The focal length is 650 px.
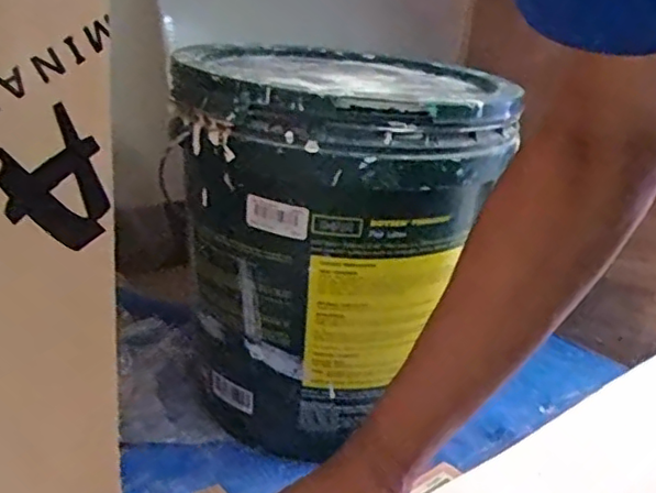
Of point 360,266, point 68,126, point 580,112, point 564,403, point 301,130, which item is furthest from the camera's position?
point 564,403

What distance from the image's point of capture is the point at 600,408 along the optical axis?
64.9cm

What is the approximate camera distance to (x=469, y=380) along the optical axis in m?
0.39

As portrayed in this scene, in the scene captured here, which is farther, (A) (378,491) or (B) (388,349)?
(B) (388,349)

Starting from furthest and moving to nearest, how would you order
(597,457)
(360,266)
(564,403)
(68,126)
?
(564,403), (597,457), (360,266), (68,126)

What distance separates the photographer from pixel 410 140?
459mm

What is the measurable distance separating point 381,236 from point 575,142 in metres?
0.17

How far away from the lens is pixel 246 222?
0.51m

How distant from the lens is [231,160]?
1.595ft

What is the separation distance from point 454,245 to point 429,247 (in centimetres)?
2.6

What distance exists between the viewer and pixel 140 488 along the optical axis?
528mm

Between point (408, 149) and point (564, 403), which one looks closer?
point (408, 149)

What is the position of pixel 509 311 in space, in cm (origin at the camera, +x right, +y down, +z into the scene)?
(11.0, 4.0, 39.2)

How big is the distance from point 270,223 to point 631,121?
26.1 centimetres

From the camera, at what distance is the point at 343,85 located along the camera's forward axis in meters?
0.57

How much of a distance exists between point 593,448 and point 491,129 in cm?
32.5

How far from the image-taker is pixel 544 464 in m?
0.58

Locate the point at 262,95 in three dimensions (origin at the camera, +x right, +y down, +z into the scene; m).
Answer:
(-0.045, -0.104, 0.453)

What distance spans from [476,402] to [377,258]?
0.15m

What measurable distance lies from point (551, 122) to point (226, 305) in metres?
0.30

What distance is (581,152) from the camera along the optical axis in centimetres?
37.4

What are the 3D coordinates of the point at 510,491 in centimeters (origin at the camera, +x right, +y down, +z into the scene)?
(15.5, 20.8, 54.9)
